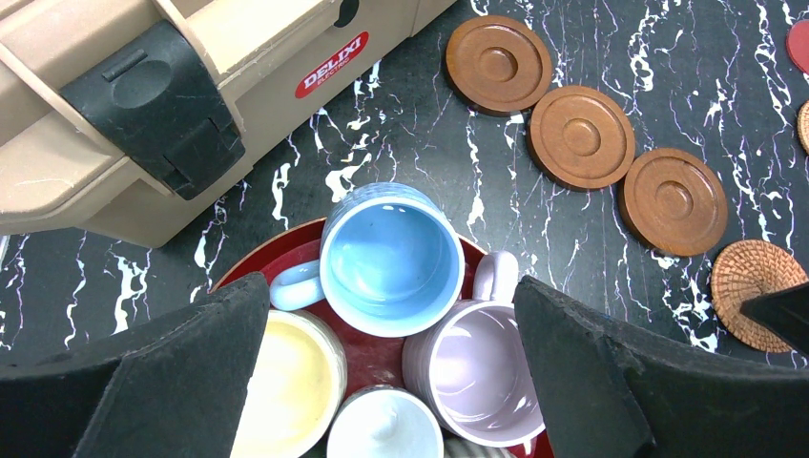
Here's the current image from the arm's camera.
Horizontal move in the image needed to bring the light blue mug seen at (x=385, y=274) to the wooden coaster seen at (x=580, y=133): right.
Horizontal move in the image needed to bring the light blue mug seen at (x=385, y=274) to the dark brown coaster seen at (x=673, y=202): right.
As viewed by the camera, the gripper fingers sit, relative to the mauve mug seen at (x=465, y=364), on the left.
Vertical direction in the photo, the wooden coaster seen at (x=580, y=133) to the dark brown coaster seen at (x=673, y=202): down.
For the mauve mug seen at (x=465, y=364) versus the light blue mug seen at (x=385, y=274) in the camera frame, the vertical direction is down.
